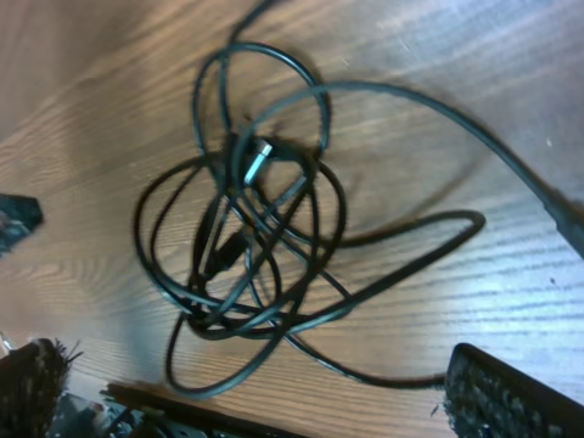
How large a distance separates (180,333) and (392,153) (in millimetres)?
297

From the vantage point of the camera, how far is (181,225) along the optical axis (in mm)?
326

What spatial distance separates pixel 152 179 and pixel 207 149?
0.241 ft

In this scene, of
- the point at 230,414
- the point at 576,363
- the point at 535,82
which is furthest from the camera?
the point at 230,414

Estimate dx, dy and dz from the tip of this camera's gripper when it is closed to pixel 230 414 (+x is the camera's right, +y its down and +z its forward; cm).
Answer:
(-5.9, 17.8, 33.0)

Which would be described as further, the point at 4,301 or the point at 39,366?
the point at 4,301

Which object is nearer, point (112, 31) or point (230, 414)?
point (112, 31)

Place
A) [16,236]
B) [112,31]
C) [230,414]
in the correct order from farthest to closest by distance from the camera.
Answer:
[230,414]
[112,31]
[16,236]

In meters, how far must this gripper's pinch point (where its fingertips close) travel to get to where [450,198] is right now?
0.151

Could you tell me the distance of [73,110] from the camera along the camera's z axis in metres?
0.335

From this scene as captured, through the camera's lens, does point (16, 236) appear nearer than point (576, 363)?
Yes

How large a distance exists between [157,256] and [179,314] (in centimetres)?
6.7

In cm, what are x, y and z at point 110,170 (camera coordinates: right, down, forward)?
(-16.5, -4.4, 34.5)

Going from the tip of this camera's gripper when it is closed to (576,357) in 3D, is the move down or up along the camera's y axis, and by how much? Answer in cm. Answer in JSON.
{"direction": "down", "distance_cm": 3.6}

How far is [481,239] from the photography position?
0.210 meters

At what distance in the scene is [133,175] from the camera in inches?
13.06

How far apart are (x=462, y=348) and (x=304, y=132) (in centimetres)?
16.4

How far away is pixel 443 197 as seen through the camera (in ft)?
0.691

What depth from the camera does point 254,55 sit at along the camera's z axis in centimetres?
22.8

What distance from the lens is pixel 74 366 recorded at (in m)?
0.621

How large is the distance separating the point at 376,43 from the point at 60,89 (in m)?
0.284

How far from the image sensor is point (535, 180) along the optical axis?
18.7 cm

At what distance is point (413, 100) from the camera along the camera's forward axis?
7.73 inches

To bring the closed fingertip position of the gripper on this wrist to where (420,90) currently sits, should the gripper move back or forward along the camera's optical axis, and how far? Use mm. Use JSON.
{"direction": "forward", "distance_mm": 99}

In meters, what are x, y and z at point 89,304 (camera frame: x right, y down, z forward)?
(-0.262, 0.111, 0.489)

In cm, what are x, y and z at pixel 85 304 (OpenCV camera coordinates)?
(-27.0, 11.3, 49.6)

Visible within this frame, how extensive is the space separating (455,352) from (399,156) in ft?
0.435
